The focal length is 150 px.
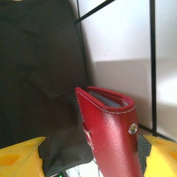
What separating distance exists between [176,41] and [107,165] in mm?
112

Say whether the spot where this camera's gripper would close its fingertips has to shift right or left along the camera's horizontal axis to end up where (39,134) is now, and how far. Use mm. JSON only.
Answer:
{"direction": "left", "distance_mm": 55}

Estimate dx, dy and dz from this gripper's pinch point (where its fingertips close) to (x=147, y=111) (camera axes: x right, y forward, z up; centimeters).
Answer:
(4.0, 1.3, 1.9)

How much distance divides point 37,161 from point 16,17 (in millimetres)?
147

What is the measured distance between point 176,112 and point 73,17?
0.503ft

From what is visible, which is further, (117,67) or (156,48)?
(117,67)

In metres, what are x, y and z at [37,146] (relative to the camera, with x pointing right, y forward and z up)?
(-0.027, 0.076, -0.030)

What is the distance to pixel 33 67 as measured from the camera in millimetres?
158

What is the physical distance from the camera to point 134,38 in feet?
0.338

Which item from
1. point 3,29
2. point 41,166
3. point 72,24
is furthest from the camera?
point 72,24

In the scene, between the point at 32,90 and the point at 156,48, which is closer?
the point at 156,48

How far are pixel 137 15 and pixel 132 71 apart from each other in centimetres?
3.9

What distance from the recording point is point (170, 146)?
0.236ft

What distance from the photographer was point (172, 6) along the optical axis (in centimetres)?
7.6

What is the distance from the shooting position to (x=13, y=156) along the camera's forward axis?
0.071 metres

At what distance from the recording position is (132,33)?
10.3 cm

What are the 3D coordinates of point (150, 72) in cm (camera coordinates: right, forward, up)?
(4.2, 9.6, 1.0)

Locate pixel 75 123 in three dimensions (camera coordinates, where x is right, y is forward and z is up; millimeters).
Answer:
(-15, 176, -42)

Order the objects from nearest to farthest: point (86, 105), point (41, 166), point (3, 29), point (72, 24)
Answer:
1. point (41, 166)
2. point (86, 105)
3. point (3, 29)
4. point (72, 24)

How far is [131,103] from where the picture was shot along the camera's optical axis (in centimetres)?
9.3

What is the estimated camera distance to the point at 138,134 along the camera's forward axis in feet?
0.314

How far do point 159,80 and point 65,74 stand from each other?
109 mm

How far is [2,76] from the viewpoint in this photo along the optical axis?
0.141 metres

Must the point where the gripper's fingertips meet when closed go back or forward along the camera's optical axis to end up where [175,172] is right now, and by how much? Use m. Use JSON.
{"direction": "back", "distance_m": 0.040}

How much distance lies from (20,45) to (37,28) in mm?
28

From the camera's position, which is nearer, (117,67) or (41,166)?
(41,166)

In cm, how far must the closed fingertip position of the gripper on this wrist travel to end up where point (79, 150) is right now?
10.5
